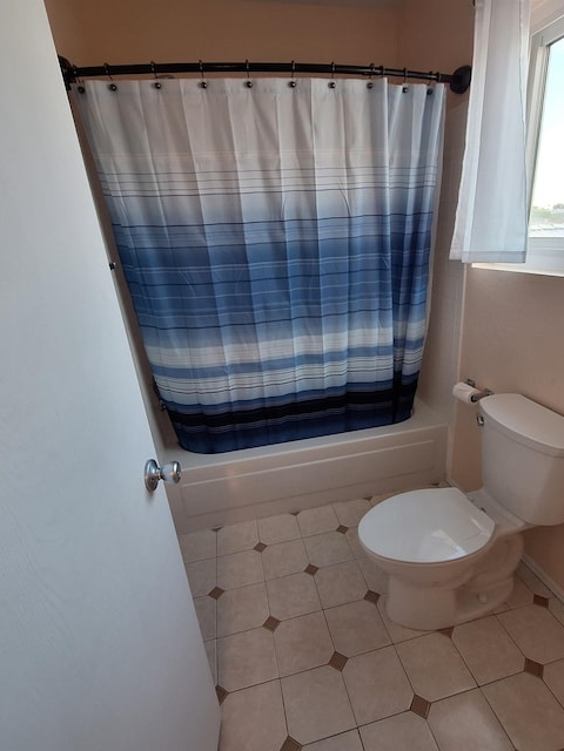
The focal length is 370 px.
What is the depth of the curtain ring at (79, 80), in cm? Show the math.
Opposite edges: (78, 68), (79, 93)
True size ≈ 9.1 cm
Size in pixels = √((79 − 78)² + (93 − 68)²) = 25 px
Depth = focal length × true size / size in pixels = 370 × 9.1 / 25 = 134.7 cm
